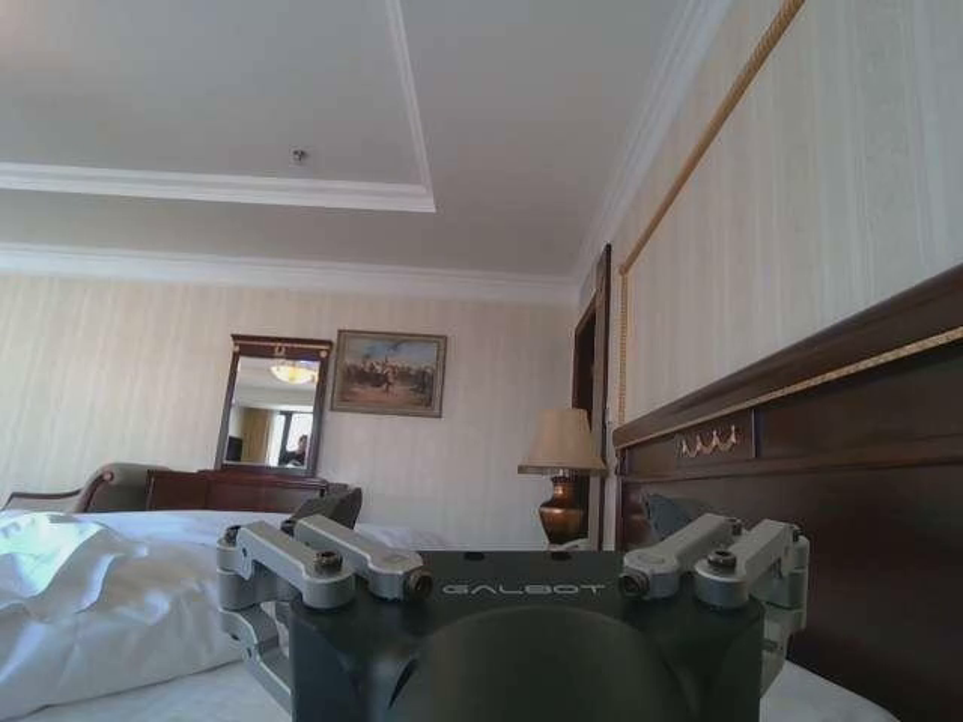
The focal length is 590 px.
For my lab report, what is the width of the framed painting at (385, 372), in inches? 30 in
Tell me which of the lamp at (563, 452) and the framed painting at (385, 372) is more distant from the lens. The framed painting
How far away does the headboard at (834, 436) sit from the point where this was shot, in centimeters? 92 cm
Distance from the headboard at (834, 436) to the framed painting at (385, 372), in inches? 139 in
